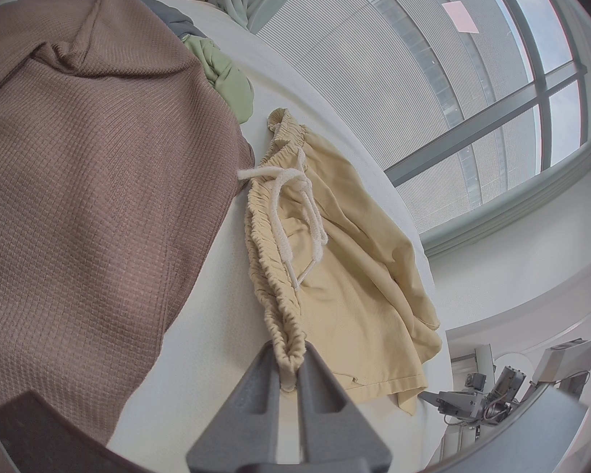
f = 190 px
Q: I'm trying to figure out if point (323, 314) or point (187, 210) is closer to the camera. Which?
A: point (187, 210)
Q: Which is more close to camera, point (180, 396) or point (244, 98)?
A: point (180, 396)
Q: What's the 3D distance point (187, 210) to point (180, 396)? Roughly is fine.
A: 98 mm
